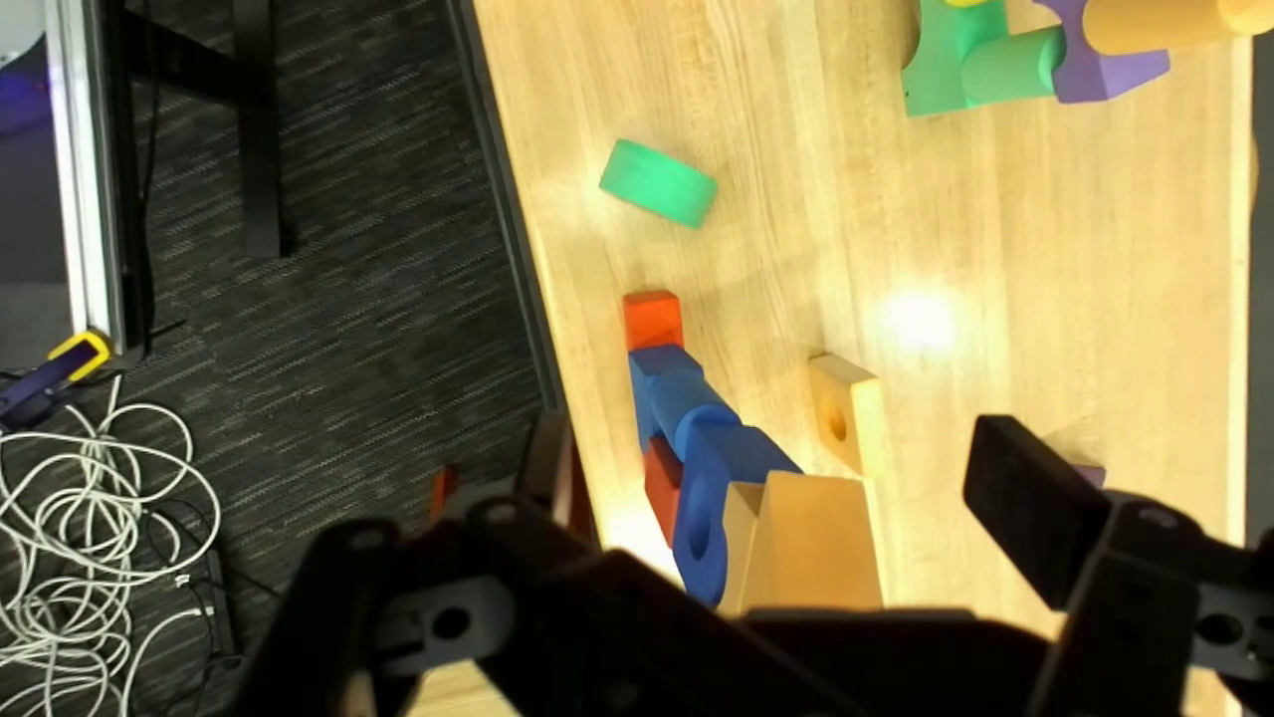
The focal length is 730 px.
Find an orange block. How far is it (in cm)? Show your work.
Location: (652, 307)
Opposite edges: (625, 322), (681, 318)
Span in pixels = √((681 - 625)² + (322 - 318)²) = 56 px
Actual span ≈ 4.0 cm
Distance from the camera = focal length · actual span / span in pixels = 730 · 4.0 / 56 = 52.1 cm
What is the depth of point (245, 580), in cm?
150.3
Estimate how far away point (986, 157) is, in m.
0.579
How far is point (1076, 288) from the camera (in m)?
0.618
